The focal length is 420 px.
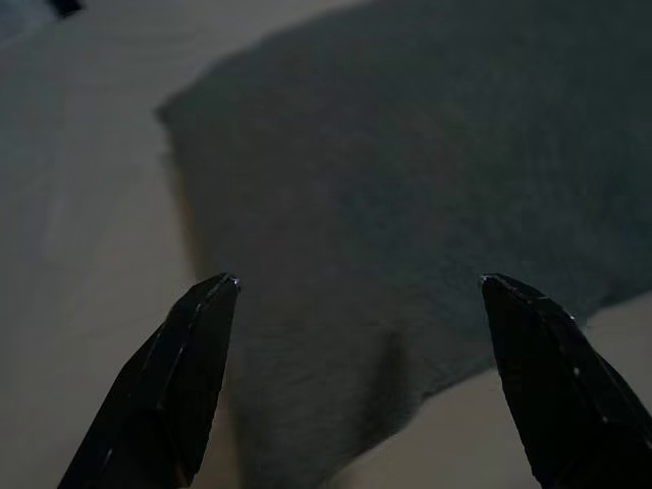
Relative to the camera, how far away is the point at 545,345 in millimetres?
79

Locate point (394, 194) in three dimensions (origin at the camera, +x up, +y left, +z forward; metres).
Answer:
(0.021, -0.028, 0.178)

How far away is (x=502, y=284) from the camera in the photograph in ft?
0.328

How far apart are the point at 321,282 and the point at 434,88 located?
10.3 cm

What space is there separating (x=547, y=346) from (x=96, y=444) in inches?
3.06

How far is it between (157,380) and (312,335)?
0.094 meters

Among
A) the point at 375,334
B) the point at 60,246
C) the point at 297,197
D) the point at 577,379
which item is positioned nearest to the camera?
the point at 577,379

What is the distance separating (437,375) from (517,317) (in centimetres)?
6.7

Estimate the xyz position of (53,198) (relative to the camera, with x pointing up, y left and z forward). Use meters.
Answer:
(0.039, 0.241, 0.363)

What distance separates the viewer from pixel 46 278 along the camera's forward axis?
0.302 m

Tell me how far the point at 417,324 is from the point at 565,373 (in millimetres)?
84

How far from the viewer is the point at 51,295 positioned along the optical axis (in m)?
0.291

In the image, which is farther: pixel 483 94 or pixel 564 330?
pixel 483 94

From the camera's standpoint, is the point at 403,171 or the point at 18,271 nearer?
the point at 403,171

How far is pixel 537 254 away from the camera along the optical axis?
158 millimetres

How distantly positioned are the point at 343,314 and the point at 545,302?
0.086 metres

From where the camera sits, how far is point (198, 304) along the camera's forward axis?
8.4 cm

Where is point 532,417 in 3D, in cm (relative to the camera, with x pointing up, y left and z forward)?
(-3.5, -4.1, 8.3)

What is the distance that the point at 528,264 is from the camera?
0.157 m

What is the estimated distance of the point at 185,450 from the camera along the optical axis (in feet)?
0.241

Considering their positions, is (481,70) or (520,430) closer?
(520,430)

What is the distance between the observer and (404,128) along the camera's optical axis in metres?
0.188

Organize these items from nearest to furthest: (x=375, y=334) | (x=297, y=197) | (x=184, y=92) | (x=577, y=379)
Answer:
(x=577, y=379) < (x=375, y=334) < (x=297, y=197) < (x=184, y=92)
